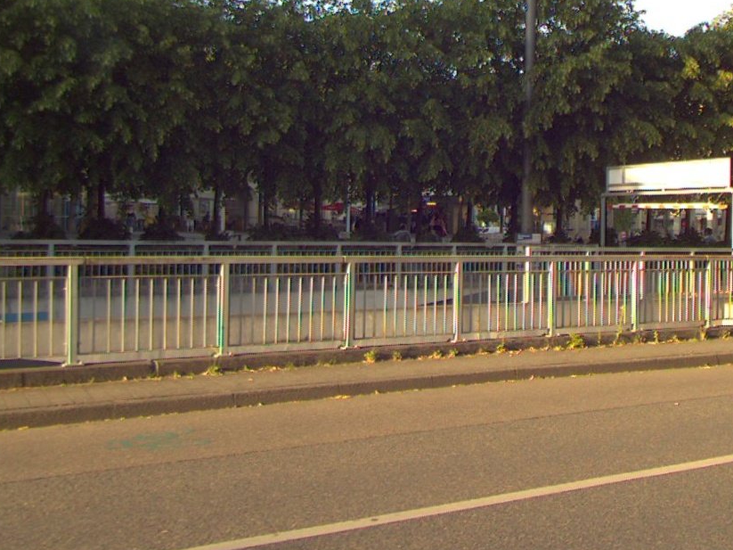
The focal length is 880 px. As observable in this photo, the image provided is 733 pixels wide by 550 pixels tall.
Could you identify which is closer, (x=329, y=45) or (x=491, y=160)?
(x=329, y=45)

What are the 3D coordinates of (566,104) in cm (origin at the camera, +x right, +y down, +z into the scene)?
(486, -399, 2093)

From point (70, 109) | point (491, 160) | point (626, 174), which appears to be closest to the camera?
point (70, 109)

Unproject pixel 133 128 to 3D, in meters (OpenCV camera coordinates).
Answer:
(-4.97, -3.02, 18.85)

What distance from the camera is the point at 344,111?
20.4 meters

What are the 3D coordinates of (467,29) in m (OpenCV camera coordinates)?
(2.46, -5.74, 20.93)

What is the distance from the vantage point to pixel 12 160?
59.1ft

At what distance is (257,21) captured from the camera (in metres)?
20.7

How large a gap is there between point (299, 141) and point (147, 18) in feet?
14.5

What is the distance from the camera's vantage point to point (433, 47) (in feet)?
66.1

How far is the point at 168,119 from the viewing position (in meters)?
19.1

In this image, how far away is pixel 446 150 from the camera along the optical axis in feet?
71.6

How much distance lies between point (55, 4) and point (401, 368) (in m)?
12.9

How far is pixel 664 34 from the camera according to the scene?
22.4m

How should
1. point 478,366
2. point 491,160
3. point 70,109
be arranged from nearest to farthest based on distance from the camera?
point 478,366, point 70,109, point 491,160

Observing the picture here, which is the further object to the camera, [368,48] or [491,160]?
[491,160]

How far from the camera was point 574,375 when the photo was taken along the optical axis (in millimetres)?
8888

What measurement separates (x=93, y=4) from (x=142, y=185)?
3.85 m

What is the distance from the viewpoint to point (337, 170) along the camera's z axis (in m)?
20.7

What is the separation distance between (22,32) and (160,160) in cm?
380

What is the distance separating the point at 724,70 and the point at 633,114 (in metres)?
2.72

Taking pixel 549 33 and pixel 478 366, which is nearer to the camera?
pixel 478 366

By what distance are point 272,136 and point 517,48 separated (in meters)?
6.83
